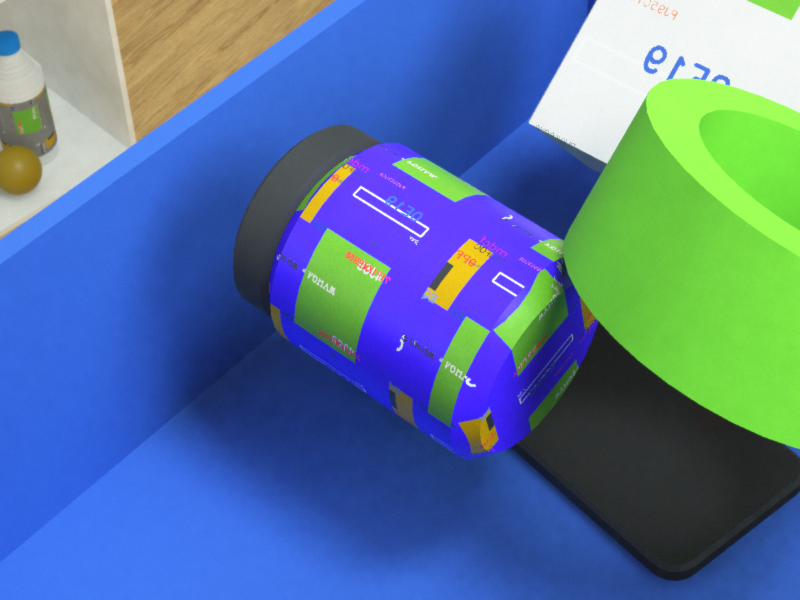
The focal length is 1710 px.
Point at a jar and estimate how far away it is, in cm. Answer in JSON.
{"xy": [414, 288], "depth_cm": 47.8}
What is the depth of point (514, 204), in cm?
67.7
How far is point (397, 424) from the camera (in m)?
0.601
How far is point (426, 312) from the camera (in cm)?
47.6
